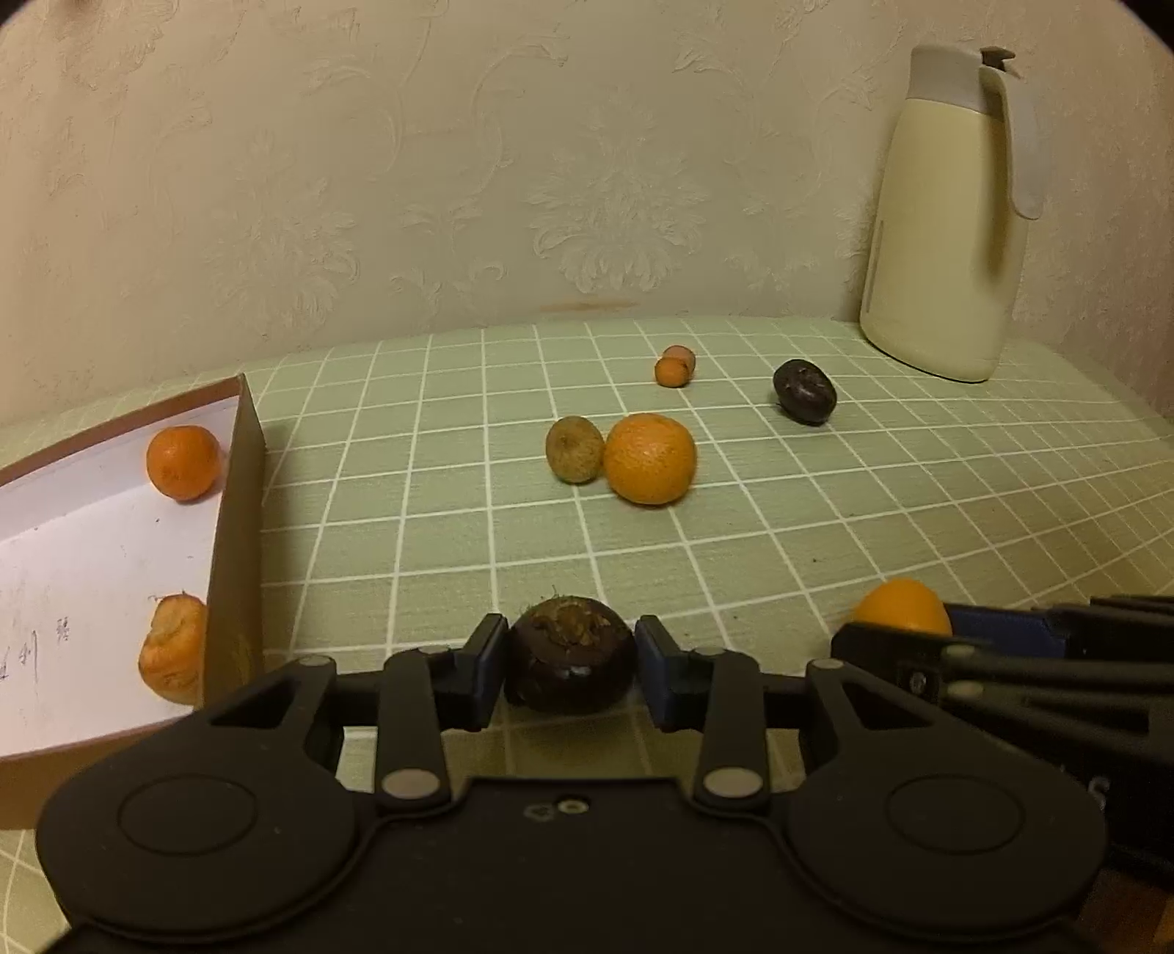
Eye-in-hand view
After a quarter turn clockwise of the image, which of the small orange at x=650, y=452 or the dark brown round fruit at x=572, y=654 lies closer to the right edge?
the small orange
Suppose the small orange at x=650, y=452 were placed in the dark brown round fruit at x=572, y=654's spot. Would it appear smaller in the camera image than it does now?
no
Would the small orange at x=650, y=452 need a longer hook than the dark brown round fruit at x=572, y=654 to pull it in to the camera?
yes
